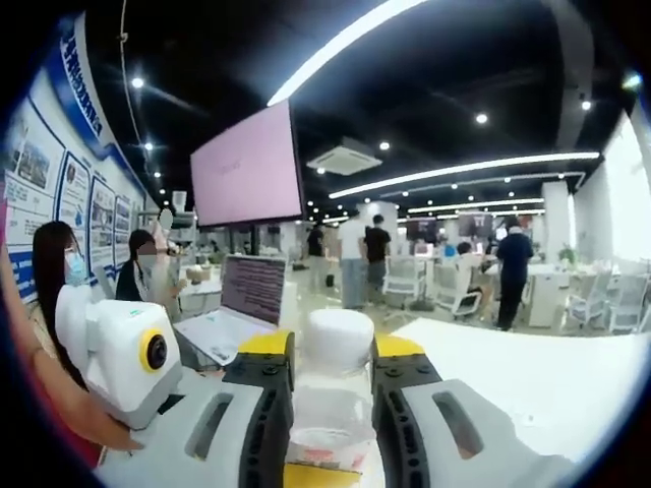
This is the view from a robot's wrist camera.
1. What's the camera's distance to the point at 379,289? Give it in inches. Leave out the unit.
126.3
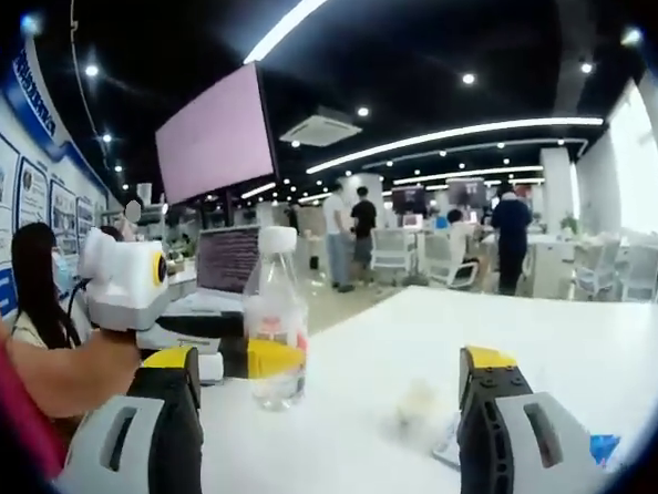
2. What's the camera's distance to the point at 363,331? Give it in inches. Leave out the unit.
29.5
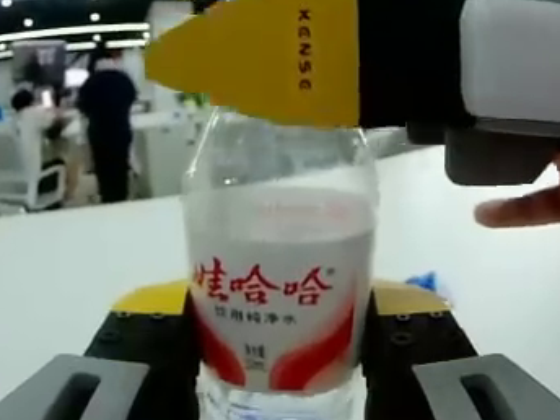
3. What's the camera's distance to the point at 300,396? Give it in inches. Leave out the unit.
3.8
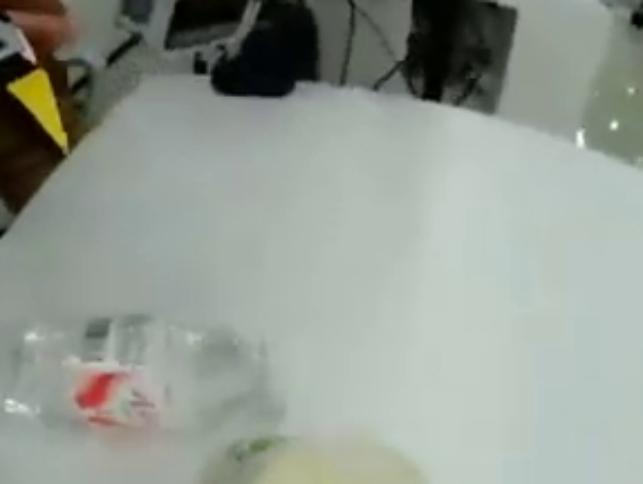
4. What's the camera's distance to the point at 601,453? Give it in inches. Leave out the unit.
9.7
